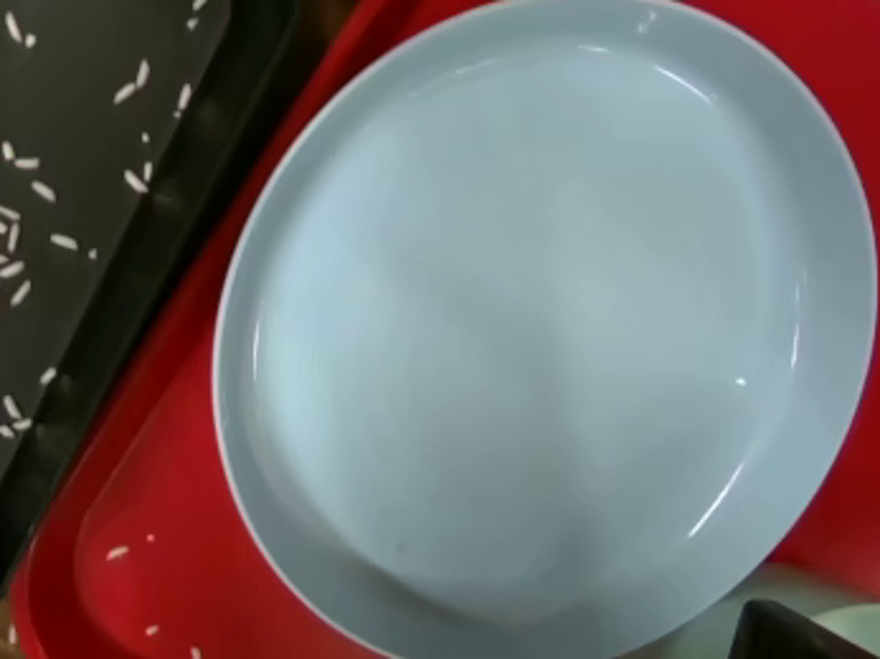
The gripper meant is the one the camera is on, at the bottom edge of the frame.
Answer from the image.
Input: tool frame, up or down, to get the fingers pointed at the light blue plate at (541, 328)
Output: down
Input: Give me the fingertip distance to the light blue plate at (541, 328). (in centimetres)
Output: 15.4
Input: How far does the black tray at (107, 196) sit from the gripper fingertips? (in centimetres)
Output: 13.8
